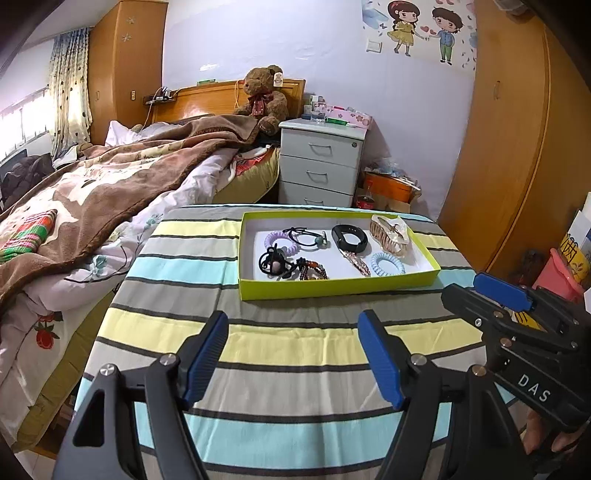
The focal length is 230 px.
Please tell me the depth of the point at column 417, row 378 as seen from the camera. Answer in a sentence.
Answer:
The camera is 2.5 in from the point at column 417, row 378.
Please tell me the depth of the point at column 261, row 102 as seen from the camera. Answer in a sentence.
Answer:
The camera is 40.9 in from the point at column 261, row 102.
Please tell me the depth of the point at column 359, row 234 as seen from the camera. Answer in a sentence.
Answer:
The camera is 14.5 in from the point at column 359, row 234.
Please tell me the depth of the point at column 389, row 279 as seen from the camera. Answer in a sentence.
Answer:
The camera is 10.5 in from the point at column 389, row 279.
Please tell me the depth of the point at column 270, row 167 as seen from the camera. Answer in a sentence.
Answer:
The camera is 41.6 in from the point at column 270, row 167.
Please tell me the depth of the point at column 105, row 199 as seen from the camera. Answer in a sentence.
Answer:
The camera is 20.0 in from the point at column 105, row 199.
